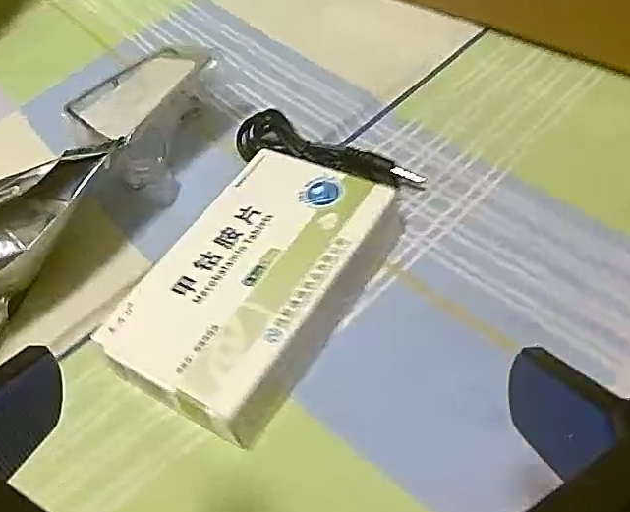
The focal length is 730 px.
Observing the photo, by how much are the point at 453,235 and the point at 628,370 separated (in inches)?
3.82

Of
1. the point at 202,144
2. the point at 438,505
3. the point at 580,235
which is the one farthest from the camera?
the point at 202,144

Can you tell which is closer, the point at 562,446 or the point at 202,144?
the point at 562,446

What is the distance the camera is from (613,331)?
0.268 m

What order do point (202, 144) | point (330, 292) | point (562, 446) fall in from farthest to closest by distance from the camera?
point (202, 144)
point (330, 292)
point (562, 446)

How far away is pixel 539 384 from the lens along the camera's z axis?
0.125m

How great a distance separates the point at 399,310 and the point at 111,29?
28.5 cm

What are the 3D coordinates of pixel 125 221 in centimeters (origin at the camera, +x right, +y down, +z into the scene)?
(-9.0, -1.6, 34.1)

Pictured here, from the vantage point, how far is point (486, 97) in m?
0.366

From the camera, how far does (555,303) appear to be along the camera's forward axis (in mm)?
282

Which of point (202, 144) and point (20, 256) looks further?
point (202, 144)

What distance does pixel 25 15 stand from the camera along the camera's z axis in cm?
48.1

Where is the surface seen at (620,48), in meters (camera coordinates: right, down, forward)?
(0.161, -0.105, 0.350)

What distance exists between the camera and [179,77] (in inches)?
13.57

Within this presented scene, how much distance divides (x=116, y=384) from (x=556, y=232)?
194mm

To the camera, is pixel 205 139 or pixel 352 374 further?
pixel 205 139

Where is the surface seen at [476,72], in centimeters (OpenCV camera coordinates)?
(8.7, -9.7, 37.9)

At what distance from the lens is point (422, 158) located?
0.344 metres

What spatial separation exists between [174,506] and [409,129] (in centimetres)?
21.1

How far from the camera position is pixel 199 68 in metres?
0.345

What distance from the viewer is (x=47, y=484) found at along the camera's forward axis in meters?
0.259

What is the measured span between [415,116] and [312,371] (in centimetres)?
15.0

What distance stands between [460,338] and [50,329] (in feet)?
0.566
